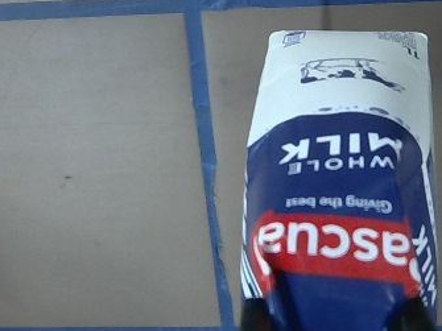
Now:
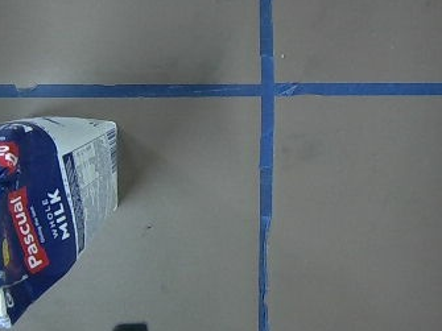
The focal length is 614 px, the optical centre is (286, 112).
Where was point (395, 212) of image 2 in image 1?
hidden
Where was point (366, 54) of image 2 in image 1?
out of view
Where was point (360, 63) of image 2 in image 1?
out of view
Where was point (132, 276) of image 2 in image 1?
[59, 230]
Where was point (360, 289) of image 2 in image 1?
hidden
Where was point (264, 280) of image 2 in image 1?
[215, 235]
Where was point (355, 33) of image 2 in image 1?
out of view
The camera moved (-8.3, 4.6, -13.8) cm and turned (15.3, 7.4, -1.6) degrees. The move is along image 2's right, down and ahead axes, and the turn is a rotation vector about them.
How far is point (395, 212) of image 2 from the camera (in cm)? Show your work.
Match in image 1: hidden, so can't triangulate
Depth by eye ≈ 49.8 cm
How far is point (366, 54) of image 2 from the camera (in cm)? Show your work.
Match in image 1: out of view, so can't triangulate
Depth by eye ≈ 47.7 cm
